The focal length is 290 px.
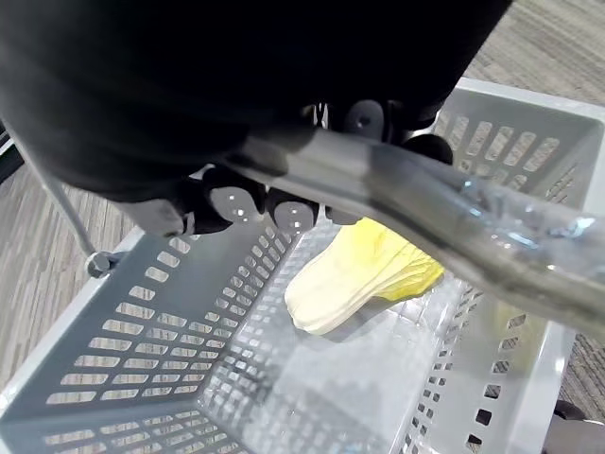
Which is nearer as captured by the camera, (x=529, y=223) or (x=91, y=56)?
(x=91, y=56)

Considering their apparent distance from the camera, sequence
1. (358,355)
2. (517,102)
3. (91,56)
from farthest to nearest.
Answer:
(358,355), (517,102), (91,56)

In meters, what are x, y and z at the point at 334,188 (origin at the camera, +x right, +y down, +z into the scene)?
(0.010, -0.013, 0.074)

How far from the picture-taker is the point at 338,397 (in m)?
0.303

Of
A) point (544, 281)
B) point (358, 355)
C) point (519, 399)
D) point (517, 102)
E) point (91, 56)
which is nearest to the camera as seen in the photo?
point (91, 56)

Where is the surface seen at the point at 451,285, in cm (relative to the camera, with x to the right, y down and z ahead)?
(17.3, 5.2, 31.6)

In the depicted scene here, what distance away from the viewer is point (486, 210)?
0.220 ft

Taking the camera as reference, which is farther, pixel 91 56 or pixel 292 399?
pixel 292 399

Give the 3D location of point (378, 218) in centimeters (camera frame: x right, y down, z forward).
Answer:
(2.2, -0.5, 7.7)

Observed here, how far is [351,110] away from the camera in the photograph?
72 millimetres

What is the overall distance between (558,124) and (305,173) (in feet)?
0.701

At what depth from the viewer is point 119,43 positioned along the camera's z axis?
43mm

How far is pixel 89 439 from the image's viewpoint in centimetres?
20.5

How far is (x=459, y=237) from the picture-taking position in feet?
0.225

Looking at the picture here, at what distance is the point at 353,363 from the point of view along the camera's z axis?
31.2cm

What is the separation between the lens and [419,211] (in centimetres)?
7.0

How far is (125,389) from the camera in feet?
0.816

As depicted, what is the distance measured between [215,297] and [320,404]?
0.529 ft

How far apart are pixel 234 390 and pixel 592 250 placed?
1.160 ft

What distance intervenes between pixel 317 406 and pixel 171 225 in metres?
0.288

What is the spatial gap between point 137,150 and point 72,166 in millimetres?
15

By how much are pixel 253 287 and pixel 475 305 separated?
0.780 ft

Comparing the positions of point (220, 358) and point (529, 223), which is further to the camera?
point (220, 358)
